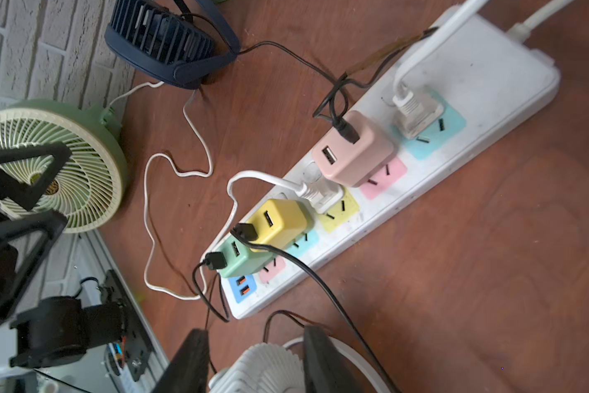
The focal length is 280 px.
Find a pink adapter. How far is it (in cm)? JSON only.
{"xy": [347, 162], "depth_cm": 17.8}
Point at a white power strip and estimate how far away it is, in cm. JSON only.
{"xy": [493, 80], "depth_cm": 16.9}
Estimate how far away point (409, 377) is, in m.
0.21
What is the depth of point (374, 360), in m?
0.23
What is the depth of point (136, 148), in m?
0.55
